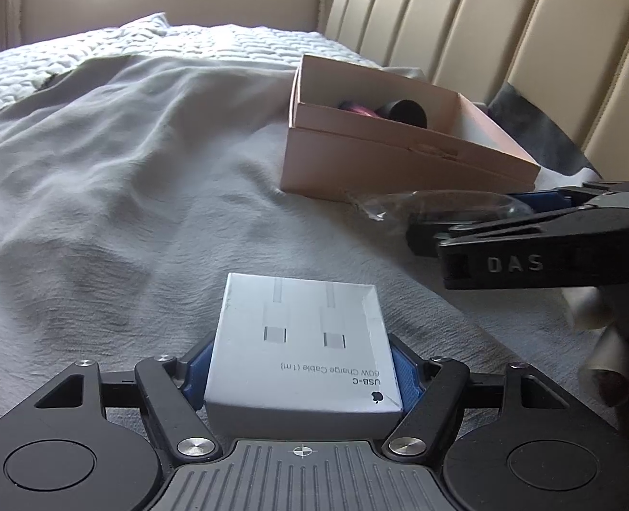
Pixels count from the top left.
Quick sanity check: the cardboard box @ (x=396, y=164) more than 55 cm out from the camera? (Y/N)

N

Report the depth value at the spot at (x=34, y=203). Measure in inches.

7.1 in

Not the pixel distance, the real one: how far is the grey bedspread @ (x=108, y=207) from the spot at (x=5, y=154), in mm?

156 mm

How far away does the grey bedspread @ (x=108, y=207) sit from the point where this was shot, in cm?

18.2 cm

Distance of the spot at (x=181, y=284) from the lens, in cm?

17.3 cm

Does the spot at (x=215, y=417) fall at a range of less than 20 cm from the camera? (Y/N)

Y

